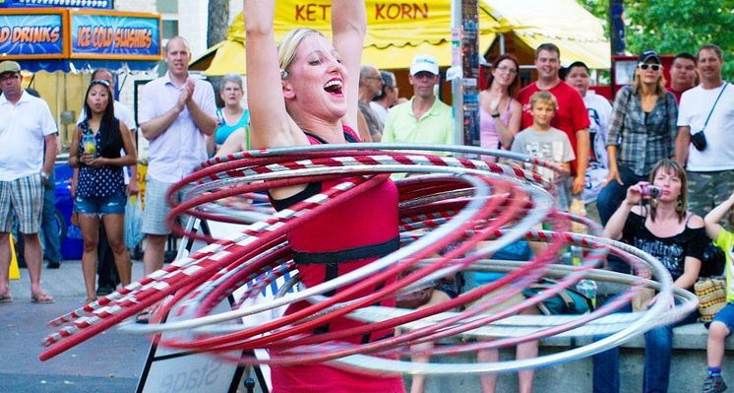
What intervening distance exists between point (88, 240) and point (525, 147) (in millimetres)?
3919

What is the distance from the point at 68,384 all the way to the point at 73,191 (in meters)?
3.18

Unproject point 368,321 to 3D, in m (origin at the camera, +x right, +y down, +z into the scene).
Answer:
(0.00, 0.38, 3.53)

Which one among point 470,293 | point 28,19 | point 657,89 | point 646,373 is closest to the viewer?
point 470,293

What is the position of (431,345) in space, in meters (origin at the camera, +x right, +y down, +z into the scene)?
(0.31, 0.72, 5.62)

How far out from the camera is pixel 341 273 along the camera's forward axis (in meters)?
3.66

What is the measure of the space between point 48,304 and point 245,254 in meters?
7.26

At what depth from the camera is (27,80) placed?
18.0 metres

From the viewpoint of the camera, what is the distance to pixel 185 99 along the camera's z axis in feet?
30.6

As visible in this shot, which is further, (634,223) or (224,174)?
(634,223)

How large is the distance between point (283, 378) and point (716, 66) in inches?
252

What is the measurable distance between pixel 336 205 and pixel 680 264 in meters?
4.00

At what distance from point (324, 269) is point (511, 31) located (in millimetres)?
13351

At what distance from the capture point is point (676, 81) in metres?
10.1

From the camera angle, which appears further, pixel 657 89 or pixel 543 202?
pixel 657 89

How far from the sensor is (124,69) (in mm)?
17250

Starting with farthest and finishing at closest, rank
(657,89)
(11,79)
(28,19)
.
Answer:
(28,19), (11,79), (657,89)

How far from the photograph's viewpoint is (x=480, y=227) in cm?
419

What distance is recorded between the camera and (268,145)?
3.71 meters

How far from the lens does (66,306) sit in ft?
33.3

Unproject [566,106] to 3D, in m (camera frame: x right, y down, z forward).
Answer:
(1.52, -0.68, 8.84)

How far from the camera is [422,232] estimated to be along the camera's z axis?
4.86 meters

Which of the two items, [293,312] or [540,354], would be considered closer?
[293,312]
